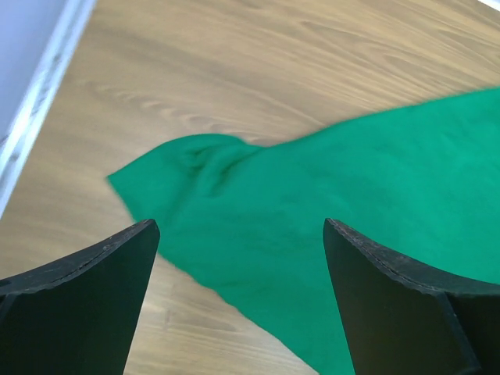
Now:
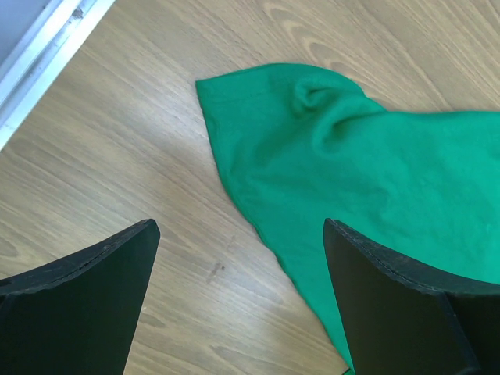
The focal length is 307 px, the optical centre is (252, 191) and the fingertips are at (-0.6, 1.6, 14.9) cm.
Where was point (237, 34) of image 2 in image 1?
[129, 133]
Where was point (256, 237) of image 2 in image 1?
[193, 280]
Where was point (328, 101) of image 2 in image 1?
[206, 157]
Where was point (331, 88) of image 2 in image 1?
[209, 147]
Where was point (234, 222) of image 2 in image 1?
[170, 273]
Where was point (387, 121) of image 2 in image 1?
[266, 155]
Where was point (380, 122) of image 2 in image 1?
[258, 158]
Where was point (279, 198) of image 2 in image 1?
[199, 244]
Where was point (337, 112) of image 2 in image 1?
[215, 164]
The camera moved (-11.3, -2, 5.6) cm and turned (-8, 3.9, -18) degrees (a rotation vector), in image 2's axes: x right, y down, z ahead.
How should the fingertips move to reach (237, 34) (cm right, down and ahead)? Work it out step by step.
Same point in image 1: (129, 133)
Lens distortion: small
Without the rotation = (129, 133) rotated by (8, -3.9, 18) degrees = (131, 43)
Disparity in x = 131 - 237 = -106 px
Pixels from centre = 131 - 252 = -121 px
Depth = (focal length * move right - pixels from centre * move ahead) / disparity = (307 * (-11.3) - (-121) * 5.6) / (-106) = (-3469.1 - (-677.6)) / (-106) = -2791.5 / (-106) = 26.3 cm
Right of the camera: about -1.2 cm
Down from the camera: about -13.6 cm
From the fingertips = (right, down, depth) - fingertips = (-1.2, -13.6, 26.3) - (-0.6, 1.6, 14.9) = (-0.6, -15.2, 11.4) cm
If I closed now, would that point be between the fingertips? no
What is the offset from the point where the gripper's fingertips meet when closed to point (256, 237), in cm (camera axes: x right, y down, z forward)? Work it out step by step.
Same point in image 1: (193, 280)
Lens distortion: small
Without the rotation = (193, 280) rotated by (8, -3.9, 18) degrees = (155, 212)
Disparity in x = 155 - 256 = -101 px
Pixels from centre = 155 - 252 = -97 px
Depth = (focal length * move right - pixels from centre * move ahead) / disparity = (307 * (-11.3) - (-97) * 5.6) / (-101) = (-3469.1 - (-543.2)) / (-101) = -2925.9 / (-101) = 29.0 cm
Right of the camera = (x - centre x) * depth / focal length = (256 - 252) * 29.0 / 307 = 0.4 cm
Down from the camera = (y - centre y) * depth / focal length = (237 - 191) * 29.0 / 307 = 4.3 cm
From the fingertips = (right, down, depth) - fingertips = (0.4, 4.3, 29.0) - (-0.6, 1.6, 14.9) = (1.0, 2.7, 14.1) cm
If I closed now, would that point be between the fingertips? no
